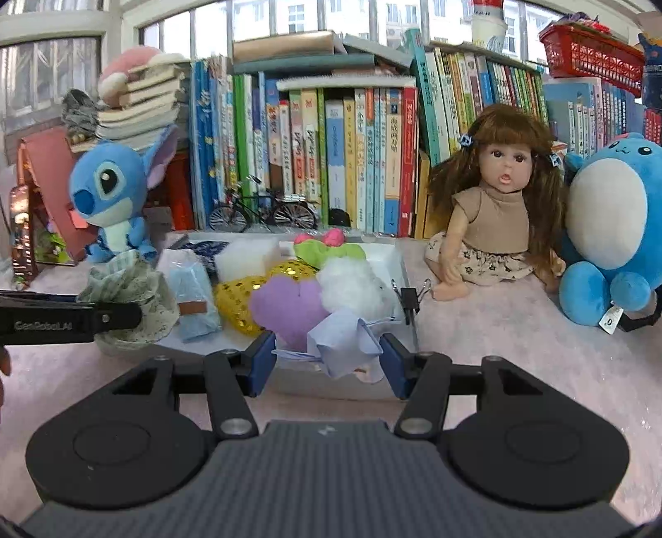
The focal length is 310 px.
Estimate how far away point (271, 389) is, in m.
0.23
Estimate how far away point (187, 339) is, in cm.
26.7
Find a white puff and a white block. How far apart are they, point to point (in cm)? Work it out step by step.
White puff: at (350, 284), depth ≈ 26.5 cm
White block: at (242, 258), depth ≈ 32.6 cm
Offset in the image plane ≈ 11.4 cm
Depth offset = 32.6 - 26.5 = 6.1 cm
Total distance = √(offset in the image plane² + depth offset²) = √(11.4² + 6.1²) = 12.9 cm
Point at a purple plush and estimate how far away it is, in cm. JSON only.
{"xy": [286, 305], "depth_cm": 25.5}
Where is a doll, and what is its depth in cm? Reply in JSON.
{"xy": [500, 187], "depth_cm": 31.2}
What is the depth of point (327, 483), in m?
0.04
